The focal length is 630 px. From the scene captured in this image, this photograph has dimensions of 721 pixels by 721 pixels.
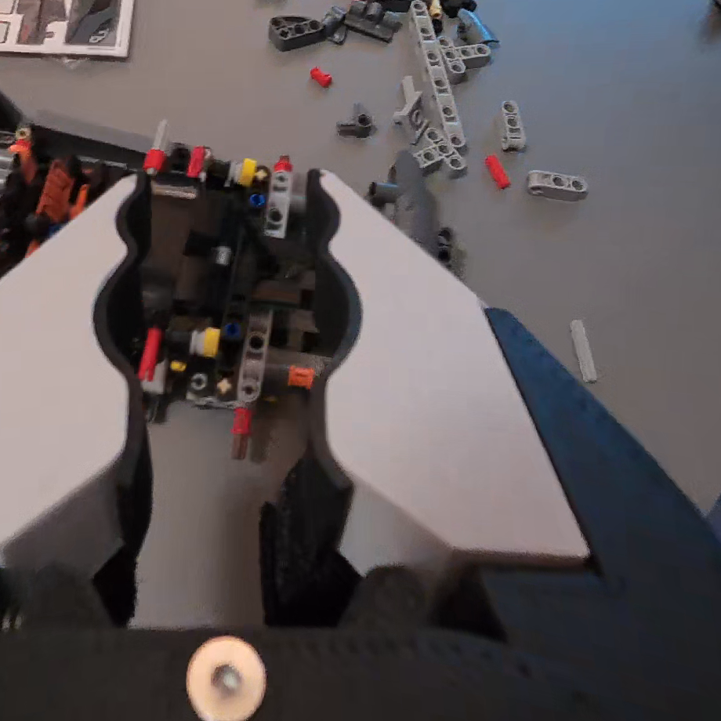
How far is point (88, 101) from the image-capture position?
0.804ft

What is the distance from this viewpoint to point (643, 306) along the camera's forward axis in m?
0.278

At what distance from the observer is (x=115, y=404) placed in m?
0.075

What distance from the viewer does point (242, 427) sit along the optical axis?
0.682 feet

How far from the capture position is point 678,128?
1.030 ft

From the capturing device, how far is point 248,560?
0.214 metres

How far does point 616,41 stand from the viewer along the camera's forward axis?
325 mm

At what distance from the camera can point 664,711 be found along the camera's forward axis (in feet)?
0.207

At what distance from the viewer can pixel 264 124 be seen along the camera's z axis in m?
0.263
